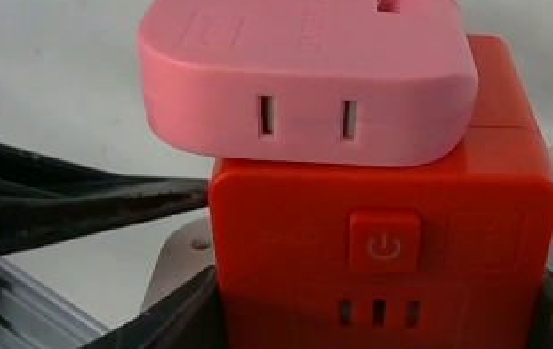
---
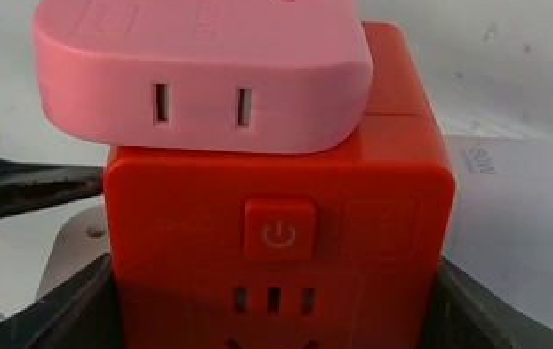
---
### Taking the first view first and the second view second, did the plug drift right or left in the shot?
left

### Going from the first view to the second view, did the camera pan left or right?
right

